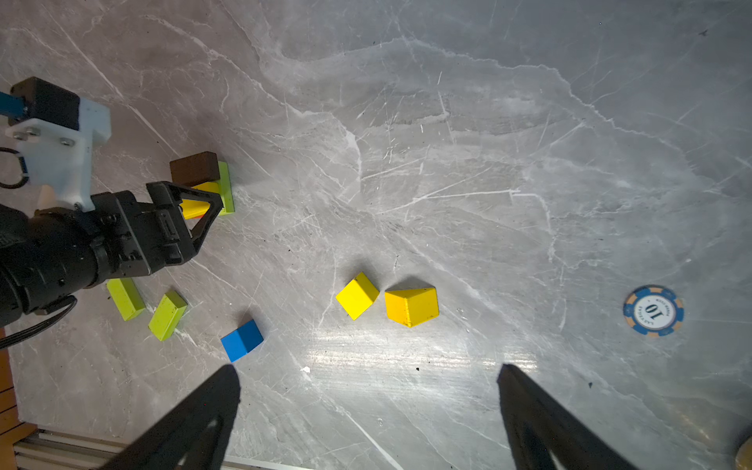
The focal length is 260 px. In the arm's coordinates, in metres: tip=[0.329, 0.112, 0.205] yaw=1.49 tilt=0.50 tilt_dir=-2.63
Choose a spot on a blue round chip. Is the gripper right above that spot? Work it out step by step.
Blue round chip: at (654, 309)
Where the gripper would land: (418, 268)
Error right in the picture: about 0.199 m
Error up in the picture: about -0.023 m
Picture right, in the arm's axes = (cos(yaw), sin(yaw)) = (cos(1.49), sin(1.49)) = (0.081, 0.997)
Picture up, in the arm's axes = (-sin(yaw), cos(yaw)) = (-0.997, 0.081)
Move = error right * picture right + error up * picture up = 0.199 * (0.081, 0.997) + (-0.023) * (-0.997, 0.081) = (0.039, 0.197) m
New position = tip + move = (0.329, 0.112) + (0.039, 0.197) = (0.368, 0.309) m
Length of the move = sqrt(0.039^2 + 0.197^2) = 0.201 m
Lined up (within 0.02 m)? 0.201 >= 0.02, so no
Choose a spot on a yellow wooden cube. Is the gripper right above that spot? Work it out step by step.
Yellow wooden cube: at (358, 294)
Where the gripper would land: (418, 268)
Error right in the picture: about -0.056 m
Error up in the picture: about -0.023 m
Picture right, in the arm's axes = (cos(yaw), sin(yaw)) = (cos(1.49), sin(1.49)) = (0.081, 0.997)
Picture up, in the arm's axes = (-sin(yaw), cos(yaw)) = (-0.997, 0.081)
Move = error right * picture right + error up * picture up = -0.056 * (0.081, 0.997) + (-0.023) * (-0.997, 0.081) = (0.018, -0.058) m
New position = tip + move = (0.329, 0.112) + (0.018, -0.058) = (0.347, 0.054) m
Length of the move = sqrt(0.018^2 + (-0.058)^2) = 0.061 m
Lined up (within 0.02 m)? 0.061 >= 0.02, so no
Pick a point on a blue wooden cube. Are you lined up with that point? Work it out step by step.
Blue wooden cube: at (244, 338)
Where the gripper would land: (418, 268)
Error right in the picture: about -0.203 m
Error up in the picture: about -0.086 m
Picture right, in the arm's axes = (cos(yaw), sin(yaw)) = (cos(1.49), sin(1.49)) = (0.081, 0.997)
Picture up, in the arm's axes = (-sin(yaw), cos(yaw)) = (-0.997, 0.081)
Move = error right * picture right + error up * picture up = -0.203 * (0.081, 0.997) + (-0.086) * (-0.997, 0.081) = (0.069, -0.209) m
New position = tip + move = (0.329, 0.112) + (0.069, -0.209) = (0.398, -0.097) m
Length of the move = sqrt(0.069^2 + (-0.209)^2) = 0.220 m
Lined up (within 0.02 m)? 0.220 >= 0.02, so no
